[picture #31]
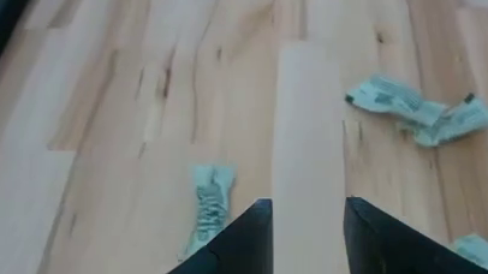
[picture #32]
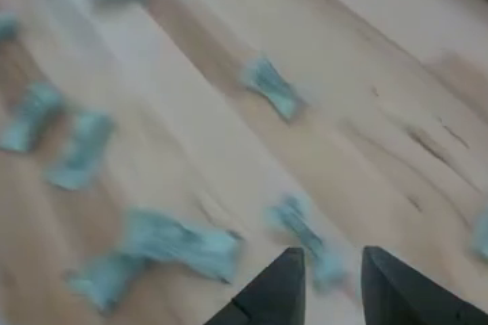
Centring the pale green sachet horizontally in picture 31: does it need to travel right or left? Left.
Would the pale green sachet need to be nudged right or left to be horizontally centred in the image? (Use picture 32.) Right.
